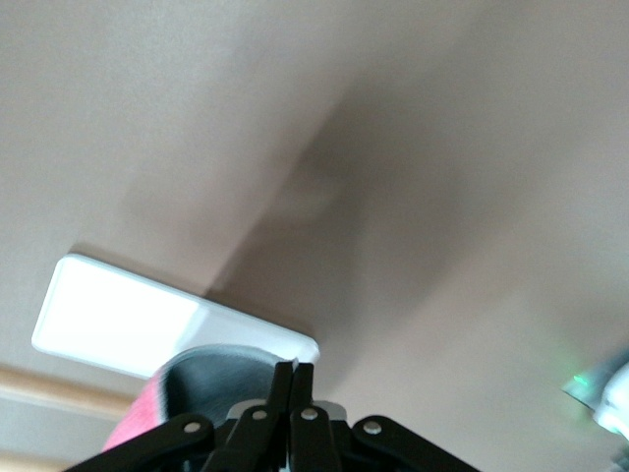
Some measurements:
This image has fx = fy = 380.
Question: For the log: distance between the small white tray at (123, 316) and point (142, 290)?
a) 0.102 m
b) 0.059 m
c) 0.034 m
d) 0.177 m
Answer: c) 0.034 m

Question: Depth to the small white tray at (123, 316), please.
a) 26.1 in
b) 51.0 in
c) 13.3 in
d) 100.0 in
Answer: c) 13.3 in

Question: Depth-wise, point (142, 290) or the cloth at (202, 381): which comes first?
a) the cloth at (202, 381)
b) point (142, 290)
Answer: a) the cloth at (202, 381)

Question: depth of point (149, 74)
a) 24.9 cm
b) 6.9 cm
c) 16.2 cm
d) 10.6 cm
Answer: a) 24.9 cm

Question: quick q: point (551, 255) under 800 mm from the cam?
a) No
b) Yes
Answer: b) Yes

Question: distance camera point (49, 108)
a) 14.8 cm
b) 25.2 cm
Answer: b) 25.2 cm

